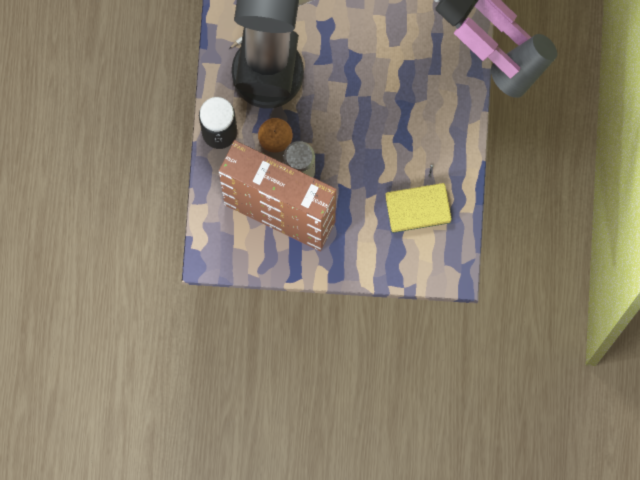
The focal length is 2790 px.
From the viewpoint of this photo, the jar @ (218, 123) is 4.73m away.
By my estimate, the box @ (278, 195) is 4.55m from the camera.
A string stretched from the cup @ (529, 64) to the jar @ (218, 123) would measure 0.56m.
Going straight from the box @ (278, 195) to the sponge @ (418, 207) covers 0.37m.
In camera coordinates, the spot at (302, 195) has a depth of 4.55m.
The camera is separated from the sponge @ (418, 207) by 4.83m.
Relative to the camera, the cup @ (529, 64) sits at a depth of 4.51m.
